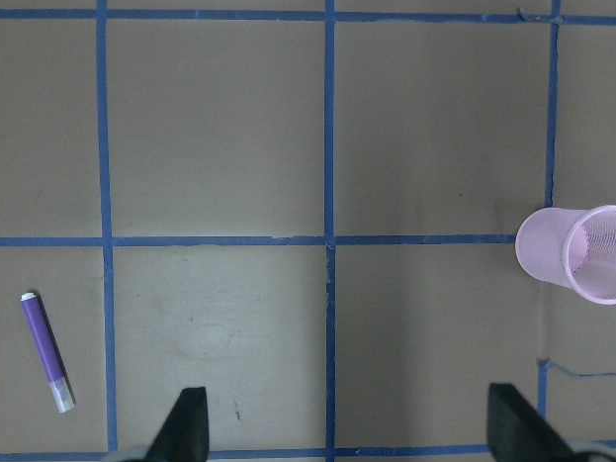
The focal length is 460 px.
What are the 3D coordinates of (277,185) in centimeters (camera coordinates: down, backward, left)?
(-4.9, -49.8, 3.3)

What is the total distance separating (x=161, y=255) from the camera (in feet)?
1.639

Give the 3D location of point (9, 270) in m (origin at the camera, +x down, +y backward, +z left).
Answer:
(0.043, -0.496, 0.323)

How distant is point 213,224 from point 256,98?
0.143 m

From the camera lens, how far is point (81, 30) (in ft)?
1.585

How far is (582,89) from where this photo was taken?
502 mm

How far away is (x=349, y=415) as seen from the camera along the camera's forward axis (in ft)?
1.691

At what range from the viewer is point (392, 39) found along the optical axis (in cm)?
49.3

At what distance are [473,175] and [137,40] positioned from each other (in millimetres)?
388

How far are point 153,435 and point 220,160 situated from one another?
12.38 inches

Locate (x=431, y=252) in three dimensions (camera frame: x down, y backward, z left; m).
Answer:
(0.024, -0.507, -0.137)

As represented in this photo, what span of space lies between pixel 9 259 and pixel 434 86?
49.7 cm

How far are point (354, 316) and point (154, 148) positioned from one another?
283mm

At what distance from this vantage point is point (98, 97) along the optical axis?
1.600ft

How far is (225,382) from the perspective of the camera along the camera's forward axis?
0.509 metres

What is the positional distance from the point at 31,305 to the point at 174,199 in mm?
192

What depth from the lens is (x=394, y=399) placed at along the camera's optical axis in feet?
1.692

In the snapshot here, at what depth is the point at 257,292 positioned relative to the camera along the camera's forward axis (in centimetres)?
50.5
